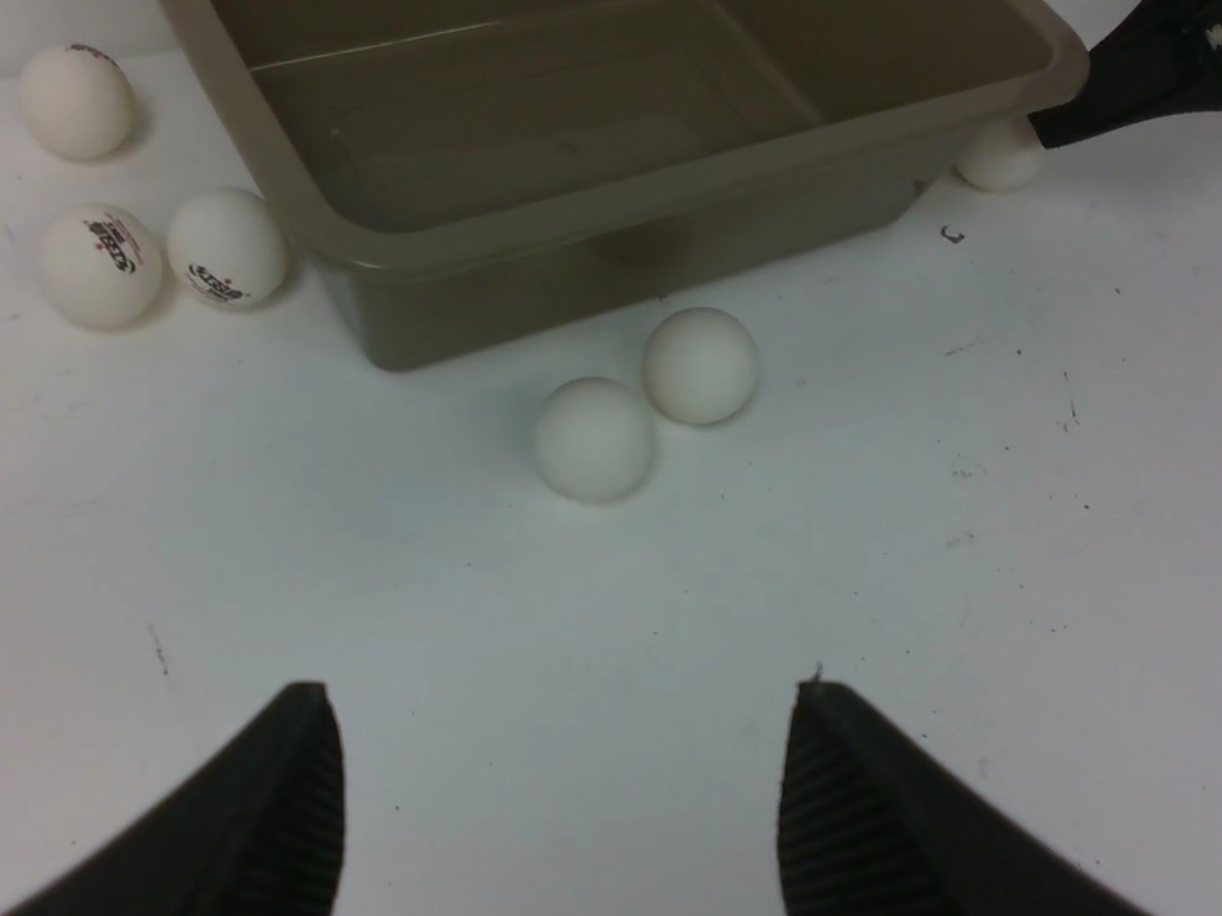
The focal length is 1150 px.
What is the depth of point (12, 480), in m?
0.36
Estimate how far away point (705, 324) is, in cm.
39.5
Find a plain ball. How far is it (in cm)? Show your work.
Pixel: (596, 433)
Edges: (594, 378), (594, 502)
Apparent size = 502 - 378 = 124 px
Real size ≈ 4.0 cm
Distance from the camera = focal length · real size / apparent size = 1150 · 4.0 / 124 = 37.1 cm
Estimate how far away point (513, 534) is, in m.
0.38
